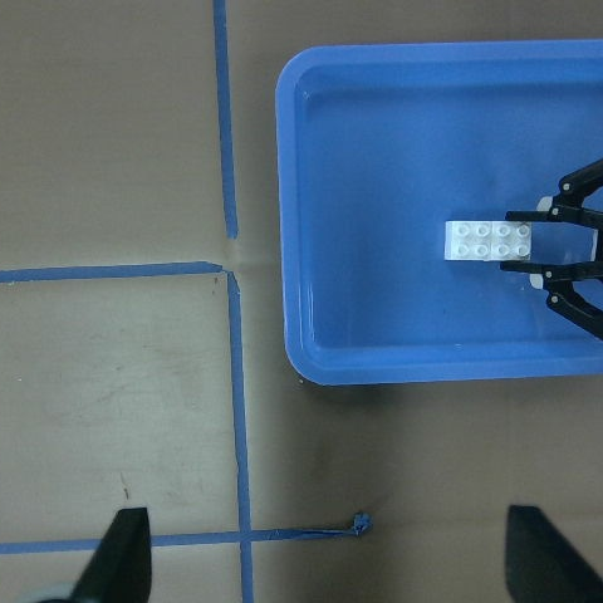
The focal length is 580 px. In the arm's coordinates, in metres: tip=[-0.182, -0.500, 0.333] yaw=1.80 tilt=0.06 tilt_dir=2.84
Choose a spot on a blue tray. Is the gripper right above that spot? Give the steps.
Blue tray: at (403, 138)
Where the gripper would land: (292, 353)
Error right in the picture ~ 0.097 m
Error up in the picture ~ 0.174 m
Picture right, in the arm's axes = (cos(yaw), sin(yaw)) = (cos(1.80), sin(1.80)) = (-0.227, 0.974)
Picture up, in the arm's axes = (-sin(yaw), cos(yaw)) = (-0.974, -0.227)
Move = error right * picture right + error up * picture up = 0.097 * (-0.227, 0.974) + 0.174 * (-0.974, -0.227) = (-0.191, 0.055) m
Goal = tip + move = (-0.182, -0.500) + (-0.191, 0.055) = (-0.373, -0.445) m
Length of the move = sqrt((-0.191)**2 + 0.055**2) = 0.199 m
Lined up (within 0.02 m)? 0.199 >= 0.02, so no
